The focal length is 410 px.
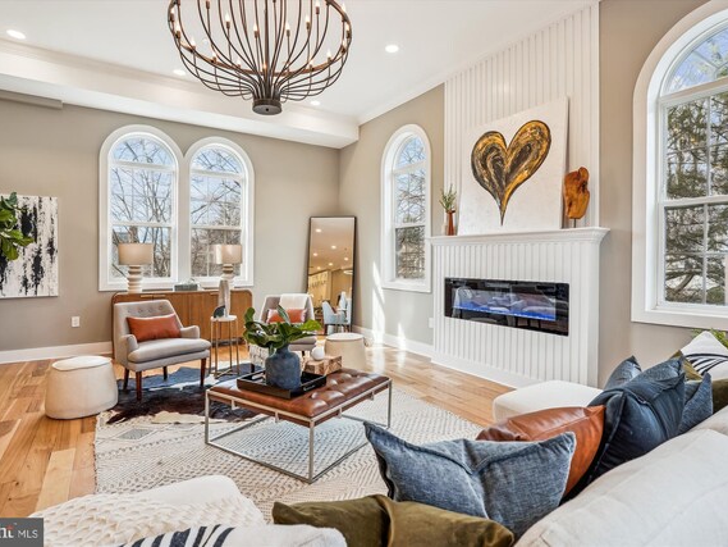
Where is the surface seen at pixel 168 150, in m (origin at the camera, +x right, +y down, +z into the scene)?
(-2.63, -1.65, 5.56)

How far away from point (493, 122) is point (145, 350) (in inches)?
154

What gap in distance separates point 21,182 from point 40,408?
2.84 meters

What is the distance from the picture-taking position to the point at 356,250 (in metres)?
6.48

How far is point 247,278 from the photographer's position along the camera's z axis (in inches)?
242

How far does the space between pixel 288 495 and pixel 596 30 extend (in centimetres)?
411

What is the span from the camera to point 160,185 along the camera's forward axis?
5567 millimetres

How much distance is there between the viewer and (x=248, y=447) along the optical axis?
2.64 meters

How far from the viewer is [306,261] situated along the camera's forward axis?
6.66 meters

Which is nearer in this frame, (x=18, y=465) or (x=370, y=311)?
(x=18, y=465)

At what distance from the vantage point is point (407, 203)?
5.69 m

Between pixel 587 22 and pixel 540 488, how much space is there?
13.0 feet

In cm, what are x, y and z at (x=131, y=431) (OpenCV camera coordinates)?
(-161, 109, 286)

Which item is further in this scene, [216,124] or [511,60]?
[216,124]

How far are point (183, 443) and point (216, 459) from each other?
14.2 inches

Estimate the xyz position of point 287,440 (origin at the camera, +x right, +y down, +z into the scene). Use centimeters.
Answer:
(-51, 111, 275)

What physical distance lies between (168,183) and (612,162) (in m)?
5.20

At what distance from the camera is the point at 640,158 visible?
10.4ft

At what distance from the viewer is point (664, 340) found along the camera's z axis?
3.06 metres

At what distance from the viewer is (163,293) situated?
5.04m

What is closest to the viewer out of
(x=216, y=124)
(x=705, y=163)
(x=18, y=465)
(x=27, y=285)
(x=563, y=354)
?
(x=18, y=465)

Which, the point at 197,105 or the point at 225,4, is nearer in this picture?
the point at 225,4

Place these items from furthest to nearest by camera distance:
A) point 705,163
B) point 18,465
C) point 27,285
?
point 27,285 > point 705,163 > point 18,465
